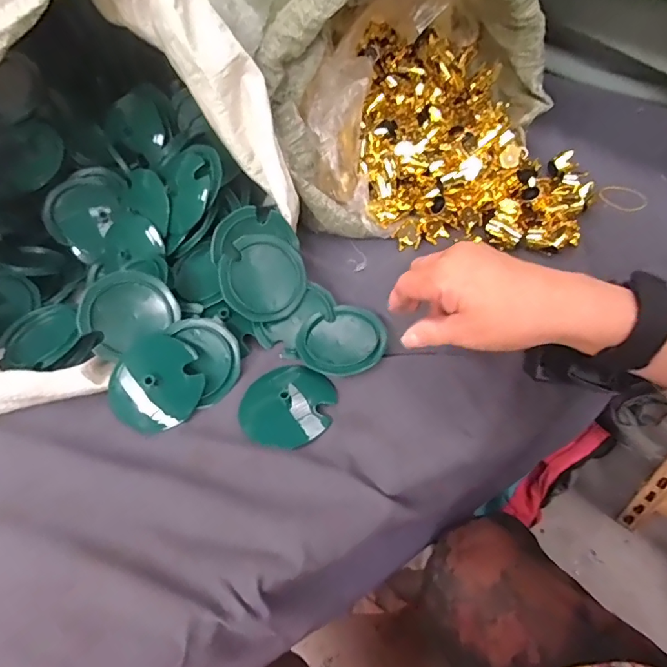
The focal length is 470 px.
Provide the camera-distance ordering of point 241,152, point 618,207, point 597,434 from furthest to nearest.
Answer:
point 597,434 > point 618,207 > point 241,152

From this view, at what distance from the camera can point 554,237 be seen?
443 millimetres

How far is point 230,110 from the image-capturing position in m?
0.426

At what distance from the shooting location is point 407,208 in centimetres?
49.9

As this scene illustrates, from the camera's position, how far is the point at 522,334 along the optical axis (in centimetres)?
28.7

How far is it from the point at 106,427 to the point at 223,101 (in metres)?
0.295

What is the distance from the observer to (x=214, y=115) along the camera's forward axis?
42.6cm

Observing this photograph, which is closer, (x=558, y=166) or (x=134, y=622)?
(x=134, y=622)

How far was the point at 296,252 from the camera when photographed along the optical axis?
0.424m

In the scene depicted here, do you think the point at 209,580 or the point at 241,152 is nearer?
the point at 209,580

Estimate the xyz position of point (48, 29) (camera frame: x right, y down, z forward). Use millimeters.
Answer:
(-302, -323, 507)

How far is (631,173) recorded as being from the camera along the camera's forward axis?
54.4cm

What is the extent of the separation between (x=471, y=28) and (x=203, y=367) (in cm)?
56.9

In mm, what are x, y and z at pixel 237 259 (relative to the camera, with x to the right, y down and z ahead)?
(-83, -64, 408)

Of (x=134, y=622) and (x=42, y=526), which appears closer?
(x=134, y=622)

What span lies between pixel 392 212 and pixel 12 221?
379mm

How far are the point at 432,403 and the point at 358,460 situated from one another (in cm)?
7.3

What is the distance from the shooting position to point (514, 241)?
46.1 centimetres

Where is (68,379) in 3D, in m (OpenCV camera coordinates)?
(-0.211, 0.037, 0.377)

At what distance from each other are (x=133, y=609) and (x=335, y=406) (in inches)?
7.24

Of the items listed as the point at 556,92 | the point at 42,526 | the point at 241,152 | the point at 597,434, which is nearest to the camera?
the point at 42,526

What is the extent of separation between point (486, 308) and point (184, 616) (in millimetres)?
259

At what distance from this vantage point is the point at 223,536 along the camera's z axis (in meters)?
0.307
